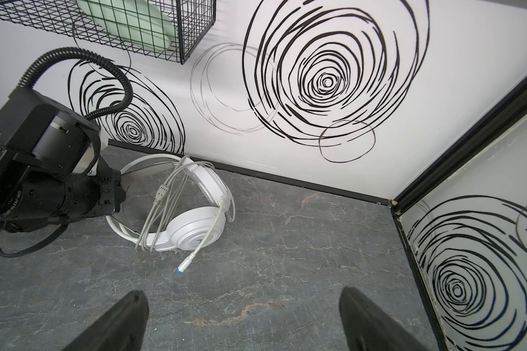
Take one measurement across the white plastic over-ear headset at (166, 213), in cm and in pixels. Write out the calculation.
Physical span ≈ 15.3 cm
Edge pixels: (146, 247), (197, 161)
Span in pixels = √((197 - 146)² + (247 - 161)²) = 100 px
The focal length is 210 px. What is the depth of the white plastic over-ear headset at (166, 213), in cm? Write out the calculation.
Distance from the camera = focal length · physical span / span in pixels = 210 · 15.3 / 100 = 32.1 cm
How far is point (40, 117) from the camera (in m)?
0.18
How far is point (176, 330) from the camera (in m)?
0.33
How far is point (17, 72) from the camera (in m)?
0.52
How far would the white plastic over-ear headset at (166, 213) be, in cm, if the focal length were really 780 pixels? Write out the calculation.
Distance from the camera = focal length · physical span / span in pixels = 780 · 15.3 / 100 = 119.3 cm
